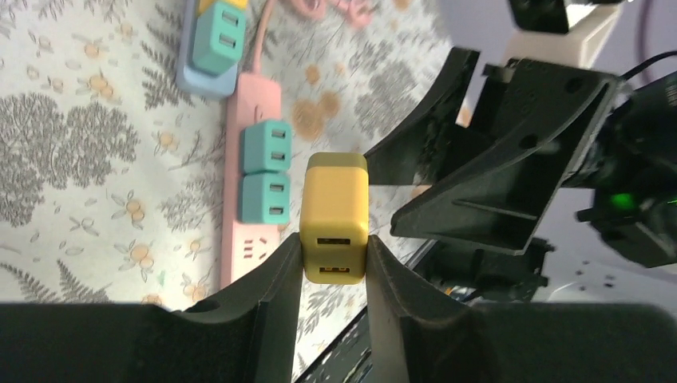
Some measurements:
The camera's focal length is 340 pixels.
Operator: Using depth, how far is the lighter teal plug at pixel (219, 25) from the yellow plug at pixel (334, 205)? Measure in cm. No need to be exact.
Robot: 19cm
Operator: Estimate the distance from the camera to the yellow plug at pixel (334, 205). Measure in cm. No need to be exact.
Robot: 13cm
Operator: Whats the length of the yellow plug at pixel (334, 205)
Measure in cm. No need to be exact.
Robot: 6cm
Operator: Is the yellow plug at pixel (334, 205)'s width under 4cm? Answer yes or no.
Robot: Yes
